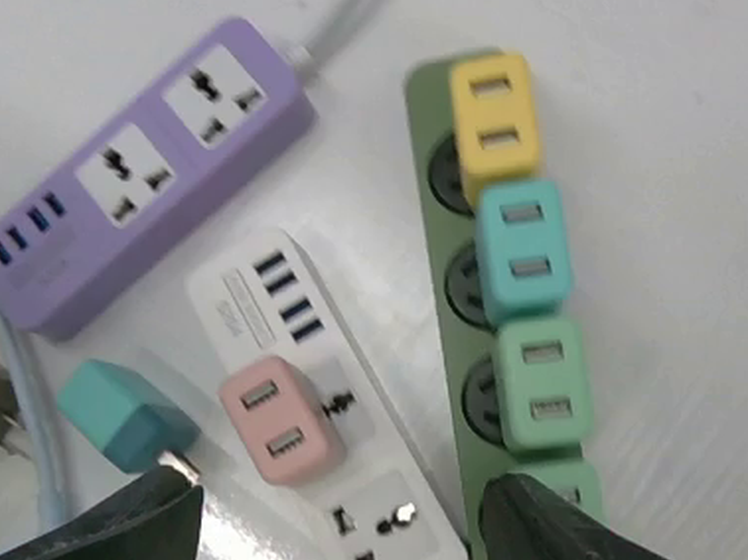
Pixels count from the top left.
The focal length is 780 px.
Question: Someone faces the lens and wants the teal plug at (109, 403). Starting from the white power strip, which way should they reach, their right or left?
Answer: Right

Question: To move the view from the teal plug over to the white power strip, should the frame pan right or left?
Answer: Right

Question: Once the picture is rotated 180 degrees, which would have the smaller top-origin y pixel value, the white power strip or the teal plug?
Answer: The white power strip

